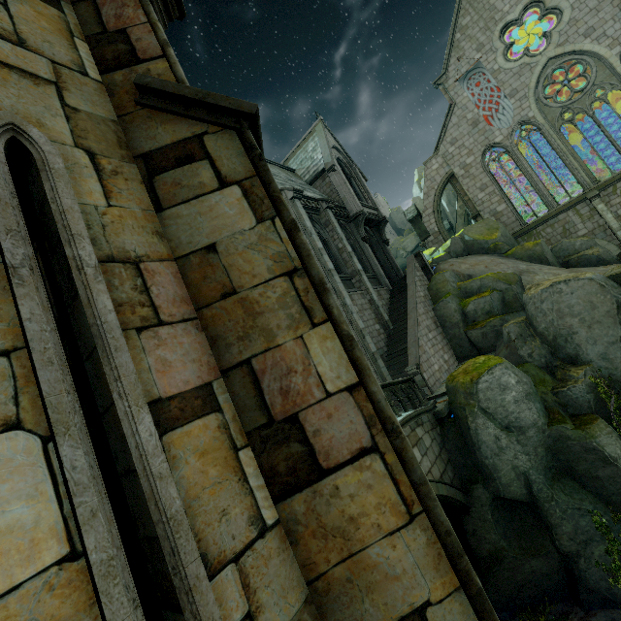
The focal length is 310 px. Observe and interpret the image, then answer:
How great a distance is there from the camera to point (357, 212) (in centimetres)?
2161

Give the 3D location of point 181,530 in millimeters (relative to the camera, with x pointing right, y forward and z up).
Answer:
(-617, 1489, -1054)

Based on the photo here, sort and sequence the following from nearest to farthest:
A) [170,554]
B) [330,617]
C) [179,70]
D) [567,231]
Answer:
1. [170,554]
2. [330,617]
3. [179,70]
4. [567,231]

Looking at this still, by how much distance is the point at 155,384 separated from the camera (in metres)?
1.79

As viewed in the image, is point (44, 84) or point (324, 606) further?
point (44, 84)

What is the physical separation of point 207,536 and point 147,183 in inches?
95.5

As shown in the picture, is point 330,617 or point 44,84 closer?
point 330,617

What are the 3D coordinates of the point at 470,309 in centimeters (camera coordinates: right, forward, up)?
(871, 1695, 8)

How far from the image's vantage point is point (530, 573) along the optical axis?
9.08 meters

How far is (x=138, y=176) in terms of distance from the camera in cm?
242

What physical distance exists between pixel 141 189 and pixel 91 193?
38cm

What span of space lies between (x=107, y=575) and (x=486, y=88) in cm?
3239

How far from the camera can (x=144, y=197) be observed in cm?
236

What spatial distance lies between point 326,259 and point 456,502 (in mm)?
11391

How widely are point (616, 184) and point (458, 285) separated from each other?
42.9 ft

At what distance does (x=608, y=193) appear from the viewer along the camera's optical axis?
20422 mm

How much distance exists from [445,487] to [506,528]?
7.49 ft

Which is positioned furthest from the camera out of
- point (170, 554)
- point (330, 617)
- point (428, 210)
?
point (428, 210)

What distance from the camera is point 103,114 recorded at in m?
2.47

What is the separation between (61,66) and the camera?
2404mm

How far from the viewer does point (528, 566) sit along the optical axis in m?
9.04

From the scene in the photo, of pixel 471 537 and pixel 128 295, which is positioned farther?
pixel 471 537

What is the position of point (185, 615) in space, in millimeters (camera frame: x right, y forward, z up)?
(-557, 1387, -1363)
